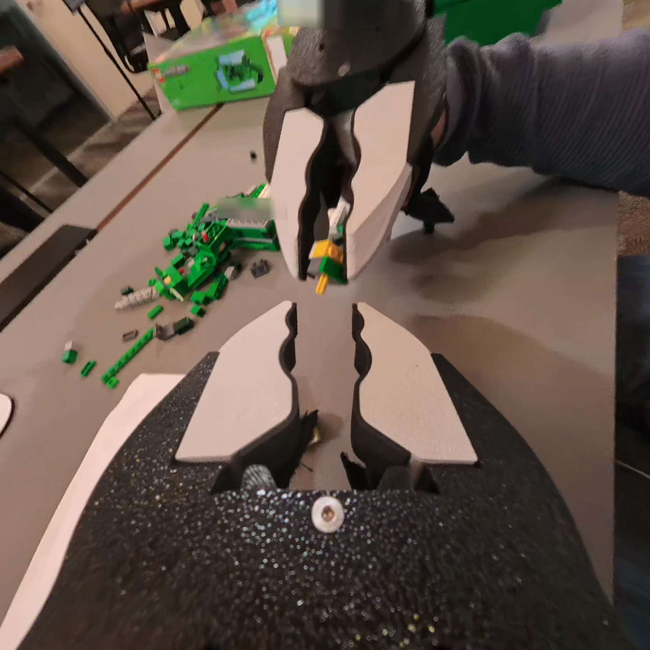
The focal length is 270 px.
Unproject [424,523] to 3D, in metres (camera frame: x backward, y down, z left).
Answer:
(-0.049, 0.035, -0.018)

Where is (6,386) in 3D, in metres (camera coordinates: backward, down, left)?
(-0.287, 0.064, 0.336)

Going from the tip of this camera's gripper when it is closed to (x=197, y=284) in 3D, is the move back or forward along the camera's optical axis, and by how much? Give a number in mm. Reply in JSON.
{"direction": "forward", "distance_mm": 133}

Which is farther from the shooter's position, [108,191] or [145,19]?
[145,19]

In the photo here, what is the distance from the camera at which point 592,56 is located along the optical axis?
0.566 ft

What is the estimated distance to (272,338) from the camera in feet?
0.332

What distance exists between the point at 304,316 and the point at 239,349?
13.8 cm

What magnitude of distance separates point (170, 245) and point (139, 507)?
0.339 metres

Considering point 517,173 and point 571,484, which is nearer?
point 571,484

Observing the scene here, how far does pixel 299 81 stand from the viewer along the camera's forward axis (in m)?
0.146

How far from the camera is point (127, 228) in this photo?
38.7 cm

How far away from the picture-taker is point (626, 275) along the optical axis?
0.945 feet

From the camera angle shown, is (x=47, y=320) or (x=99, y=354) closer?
(x=99, y=354)

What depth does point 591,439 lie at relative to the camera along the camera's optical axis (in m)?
0.144

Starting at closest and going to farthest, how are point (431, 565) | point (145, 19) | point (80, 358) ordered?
point (431, 565), point (80, 358), point (145, 19)

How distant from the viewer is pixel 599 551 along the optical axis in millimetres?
124

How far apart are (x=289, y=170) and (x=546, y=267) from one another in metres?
0.192

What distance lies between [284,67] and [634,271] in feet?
1.257

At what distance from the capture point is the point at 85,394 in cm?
25.3

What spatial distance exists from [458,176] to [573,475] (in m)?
0.256

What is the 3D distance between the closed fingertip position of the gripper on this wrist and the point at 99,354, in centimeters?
26.5

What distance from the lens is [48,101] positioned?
2740mm

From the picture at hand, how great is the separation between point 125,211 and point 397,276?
16.94 inches

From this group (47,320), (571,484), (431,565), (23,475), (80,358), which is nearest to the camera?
(431,565)

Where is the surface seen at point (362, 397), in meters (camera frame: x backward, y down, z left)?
(-0.078, 0.021, -0.011)

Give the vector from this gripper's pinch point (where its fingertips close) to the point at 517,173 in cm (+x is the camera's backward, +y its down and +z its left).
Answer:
(-10.5, -12.9, -17.5)

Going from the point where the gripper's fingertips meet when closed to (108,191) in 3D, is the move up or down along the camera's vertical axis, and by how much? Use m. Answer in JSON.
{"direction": "up", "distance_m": 0.222}
